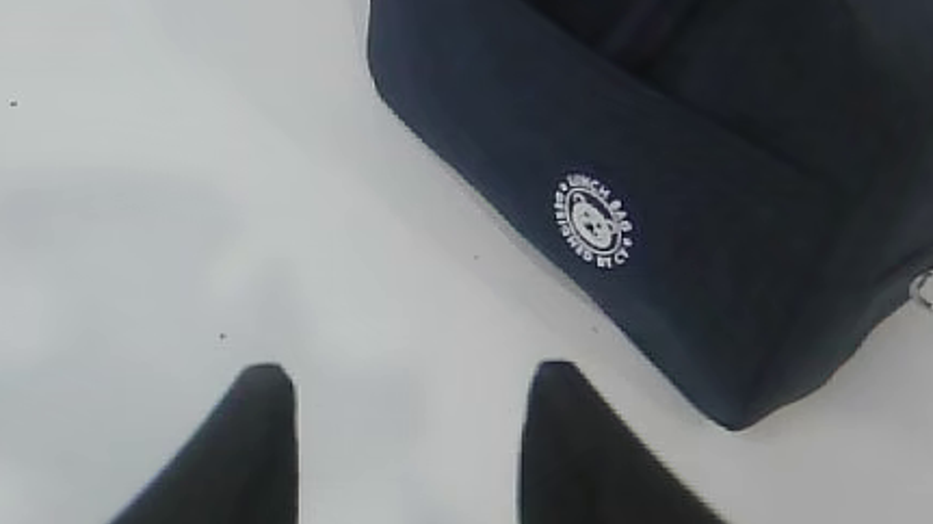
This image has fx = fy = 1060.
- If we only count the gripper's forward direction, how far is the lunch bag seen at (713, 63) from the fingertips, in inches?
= 7.7
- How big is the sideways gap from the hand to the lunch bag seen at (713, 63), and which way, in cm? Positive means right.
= 9.0
